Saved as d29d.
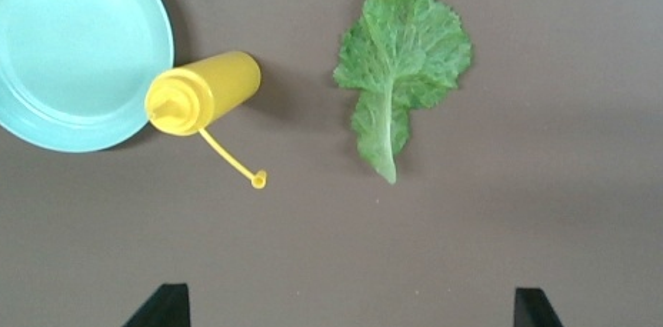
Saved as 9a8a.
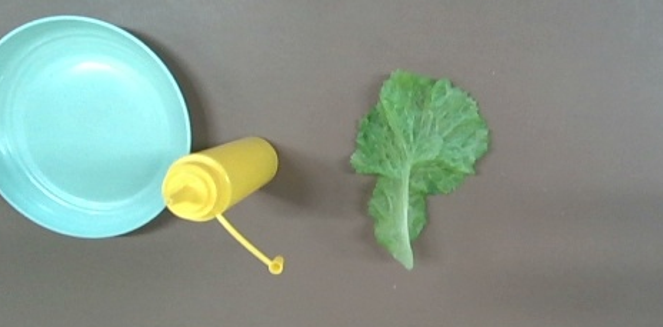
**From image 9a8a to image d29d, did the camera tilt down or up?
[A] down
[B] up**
A

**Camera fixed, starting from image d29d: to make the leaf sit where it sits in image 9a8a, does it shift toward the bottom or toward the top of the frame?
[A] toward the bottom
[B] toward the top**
A

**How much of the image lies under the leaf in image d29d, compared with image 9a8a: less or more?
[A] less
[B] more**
B

